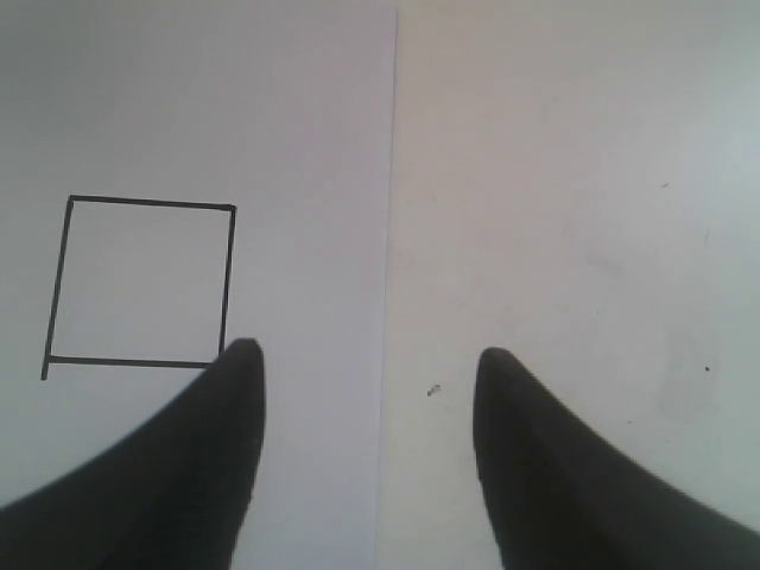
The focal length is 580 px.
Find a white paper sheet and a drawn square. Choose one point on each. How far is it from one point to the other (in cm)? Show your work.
White paper sheet: at (310, 119), depth: about 32.8 cm
Drawn square: at (144, 284), depth: about 30.1 cm
Gap in the image plane: about 12.3 cm
Depth gap = 32.8 - 30.1 = 2.7 cm
Total distance = sqrt(gap in the image plane^2 + depth gap^2) = sqrt(12.3^2 + 2.7^2) = 12.6 cm
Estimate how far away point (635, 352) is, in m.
0.301
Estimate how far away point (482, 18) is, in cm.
34.7
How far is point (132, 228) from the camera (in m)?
0.308
